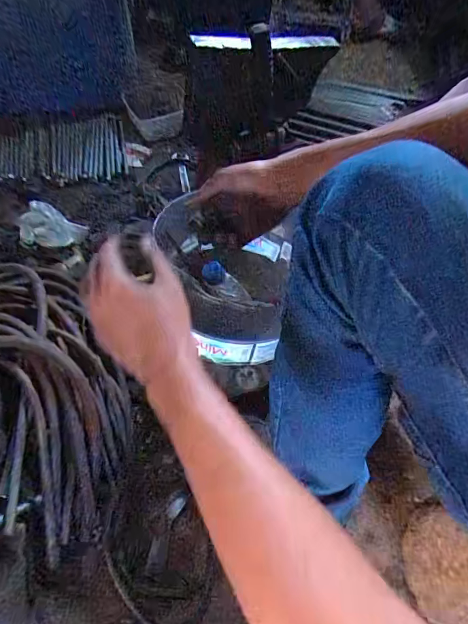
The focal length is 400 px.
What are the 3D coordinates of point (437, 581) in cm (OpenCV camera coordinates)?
(24.9, 33.0, 48.5)

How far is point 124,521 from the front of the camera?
549 mm

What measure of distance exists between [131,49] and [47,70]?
33.5 centimetres

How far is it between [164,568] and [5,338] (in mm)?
376

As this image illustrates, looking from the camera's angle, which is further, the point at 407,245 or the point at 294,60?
the point at 294,60

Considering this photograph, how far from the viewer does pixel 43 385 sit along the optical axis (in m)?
0.54

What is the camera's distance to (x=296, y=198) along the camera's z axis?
46.6 cm

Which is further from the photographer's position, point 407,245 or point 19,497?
point 19,497

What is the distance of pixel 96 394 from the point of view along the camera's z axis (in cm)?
57.7

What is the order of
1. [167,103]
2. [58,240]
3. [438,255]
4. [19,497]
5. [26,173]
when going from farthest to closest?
[167,103] → [26,173] → [58,240] → [19,497] → [438,255]

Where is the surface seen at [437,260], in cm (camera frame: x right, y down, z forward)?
(14.7, -3.7, 28.6)

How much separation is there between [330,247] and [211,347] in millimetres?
275

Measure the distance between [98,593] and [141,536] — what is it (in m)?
0.08

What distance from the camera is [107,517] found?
1.785 ft

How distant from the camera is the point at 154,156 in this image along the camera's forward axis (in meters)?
1.14

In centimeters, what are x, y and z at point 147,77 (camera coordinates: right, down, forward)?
(-21.7, -59.3, 100.0)

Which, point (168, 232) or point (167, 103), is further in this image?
point (167, 103)

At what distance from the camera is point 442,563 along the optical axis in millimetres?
478

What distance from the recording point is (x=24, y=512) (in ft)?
1.65

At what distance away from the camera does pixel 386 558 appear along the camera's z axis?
0.56 meters

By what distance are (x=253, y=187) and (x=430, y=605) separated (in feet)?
1.82

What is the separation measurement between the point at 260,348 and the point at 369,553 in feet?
1.11

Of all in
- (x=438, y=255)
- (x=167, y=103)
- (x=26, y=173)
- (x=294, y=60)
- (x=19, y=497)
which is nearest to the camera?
(x=438, y=255)
